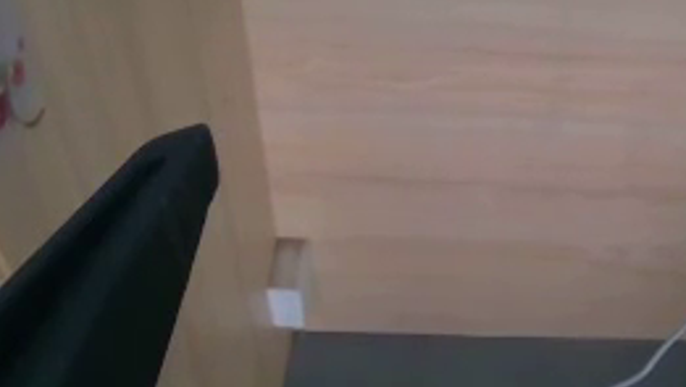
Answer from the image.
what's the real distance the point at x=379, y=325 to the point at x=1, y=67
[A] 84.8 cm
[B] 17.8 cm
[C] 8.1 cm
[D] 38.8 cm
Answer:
A
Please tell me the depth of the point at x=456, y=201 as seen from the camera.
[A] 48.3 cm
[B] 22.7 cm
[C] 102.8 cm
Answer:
C
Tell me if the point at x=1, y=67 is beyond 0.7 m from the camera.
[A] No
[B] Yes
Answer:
A
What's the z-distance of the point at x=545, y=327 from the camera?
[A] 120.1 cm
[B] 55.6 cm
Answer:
A
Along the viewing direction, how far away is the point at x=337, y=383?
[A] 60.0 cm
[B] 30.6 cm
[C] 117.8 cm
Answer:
C
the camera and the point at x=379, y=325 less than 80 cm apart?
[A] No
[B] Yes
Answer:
A
